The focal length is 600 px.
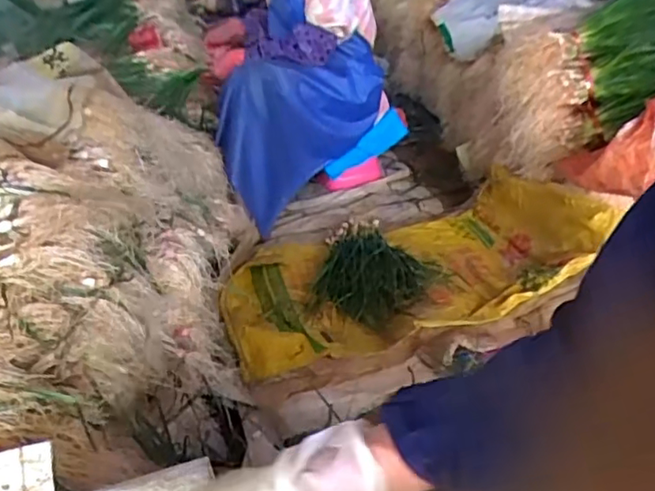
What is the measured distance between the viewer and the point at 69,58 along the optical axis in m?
1.04

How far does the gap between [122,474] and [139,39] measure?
5.934 feet

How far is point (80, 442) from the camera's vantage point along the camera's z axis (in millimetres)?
635

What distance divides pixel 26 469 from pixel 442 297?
0.92m

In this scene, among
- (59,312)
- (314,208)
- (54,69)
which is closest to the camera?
(59,312)

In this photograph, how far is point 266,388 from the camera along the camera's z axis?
1.09m

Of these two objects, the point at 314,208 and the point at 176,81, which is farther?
the point at 314,208

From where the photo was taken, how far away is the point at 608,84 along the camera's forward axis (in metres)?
1.55

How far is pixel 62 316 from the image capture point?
697 millimetres

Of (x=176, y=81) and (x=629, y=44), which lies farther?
(x=176, y=81)

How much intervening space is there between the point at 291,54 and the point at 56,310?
113.6 cm

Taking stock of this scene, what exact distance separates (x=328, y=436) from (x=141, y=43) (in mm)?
2051

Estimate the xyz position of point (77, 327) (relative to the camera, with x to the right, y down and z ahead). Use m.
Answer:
(-0.290, 0.095, 0.699)

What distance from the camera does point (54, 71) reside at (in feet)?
3.46

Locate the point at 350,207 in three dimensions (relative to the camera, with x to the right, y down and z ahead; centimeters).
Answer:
(7.3, -12.2, 191.3)

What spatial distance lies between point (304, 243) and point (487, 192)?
0.55 metres

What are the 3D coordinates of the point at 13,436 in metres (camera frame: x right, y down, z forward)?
(-0.302, 0.183, 0.578)

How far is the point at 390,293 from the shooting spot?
1.31 meters

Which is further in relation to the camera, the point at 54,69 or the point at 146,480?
the point at 54,69

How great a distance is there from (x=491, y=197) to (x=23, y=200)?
4.161 feet

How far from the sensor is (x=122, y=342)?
2.392 feet

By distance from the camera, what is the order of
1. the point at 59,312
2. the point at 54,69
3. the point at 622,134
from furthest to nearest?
the point at 622,134 > the point at 54,69 > the point at 59,312

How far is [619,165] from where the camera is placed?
1.21 metres
